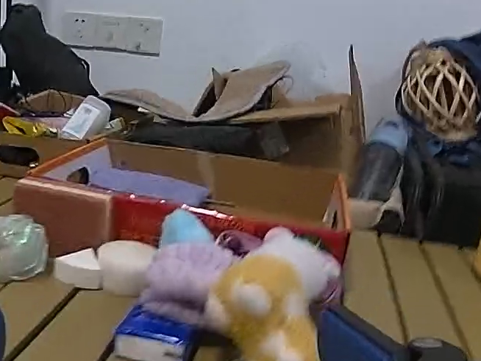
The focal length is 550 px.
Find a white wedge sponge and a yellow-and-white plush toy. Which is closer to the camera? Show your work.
White wedge sponge: pixel (79, 268), depth ~ 47.1 cm
Yellow-and-white plush toy: pixel (269, 314), depth ~ 33.0 cm
Depths: 33.0 < 47.1
Closer to the camera: yellow-and-white plush toy
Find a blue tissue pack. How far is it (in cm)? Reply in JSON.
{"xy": [159, 340], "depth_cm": 37.4}
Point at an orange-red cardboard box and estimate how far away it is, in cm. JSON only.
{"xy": [236, 224], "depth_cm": 49.4}
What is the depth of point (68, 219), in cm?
51.0
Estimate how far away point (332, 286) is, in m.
0.436
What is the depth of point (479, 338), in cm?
42.8
